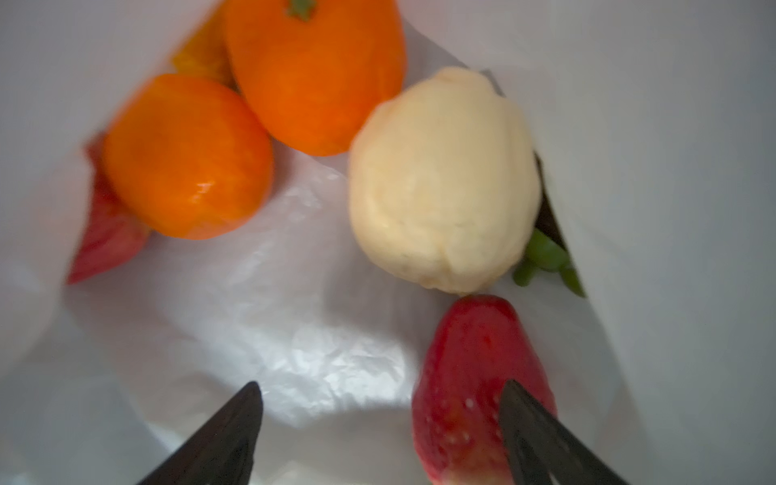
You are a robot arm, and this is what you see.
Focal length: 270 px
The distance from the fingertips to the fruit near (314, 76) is 0.106 m.
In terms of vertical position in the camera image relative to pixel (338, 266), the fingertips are further down.
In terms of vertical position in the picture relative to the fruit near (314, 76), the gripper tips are further down.
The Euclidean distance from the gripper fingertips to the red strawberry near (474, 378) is 0.036 m.
